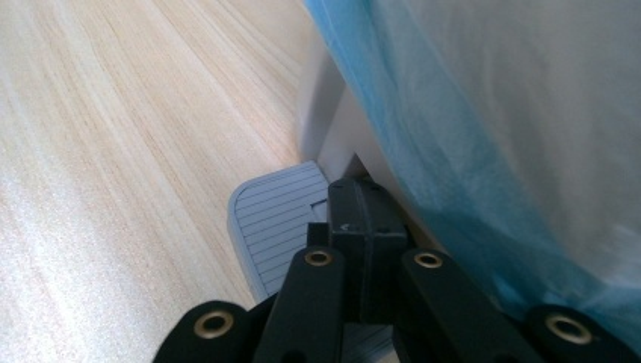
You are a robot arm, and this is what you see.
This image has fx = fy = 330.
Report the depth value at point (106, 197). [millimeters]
Looks like 106 mm.

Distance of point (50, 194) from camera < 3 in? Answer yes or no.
No.

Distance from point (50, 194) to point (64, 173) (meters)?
Best guess: 0.008 m.

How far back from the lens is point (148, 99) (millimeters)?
Estimated at 130 mm.

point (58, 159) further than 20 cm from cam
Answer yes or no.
No.

